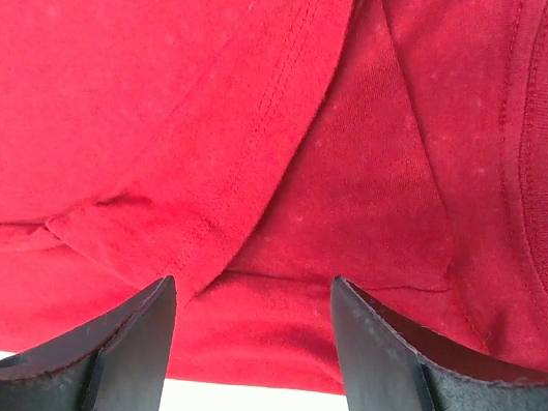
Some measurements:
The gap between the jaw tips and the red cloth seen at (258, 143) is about 64 mm.
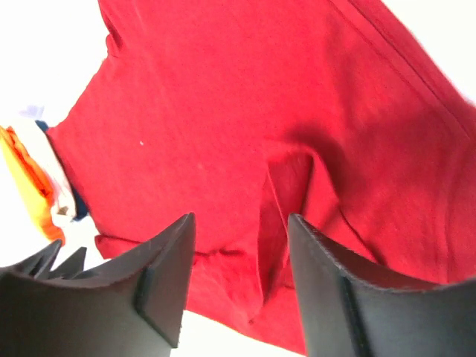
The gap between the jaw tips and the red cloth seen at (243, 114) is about 106 mm.
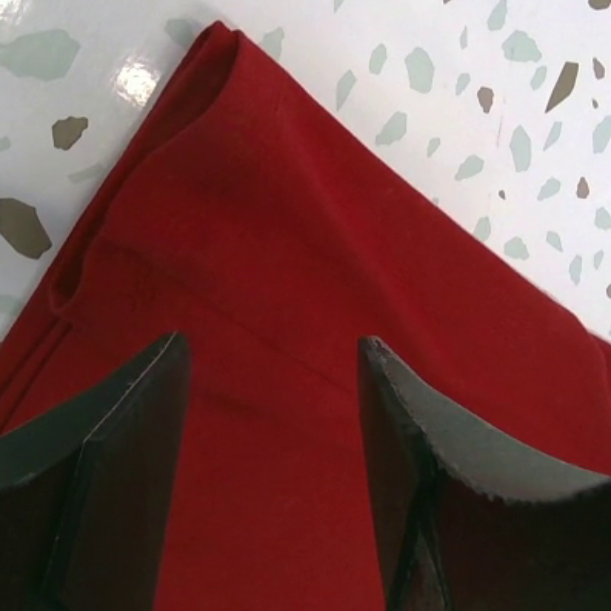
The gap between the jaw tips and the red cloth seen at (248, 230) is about 66 mm.
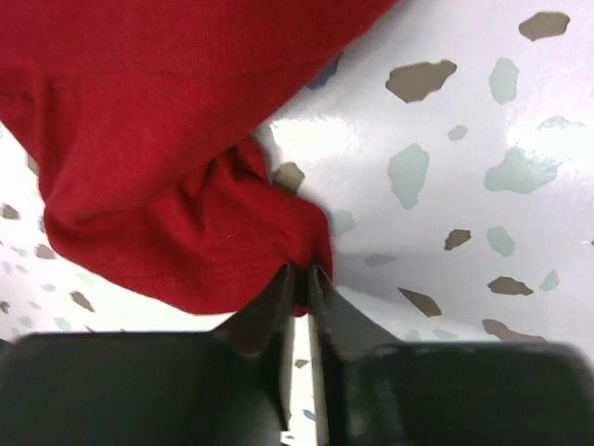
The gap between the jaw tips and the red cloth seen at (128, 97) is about 90 mm.
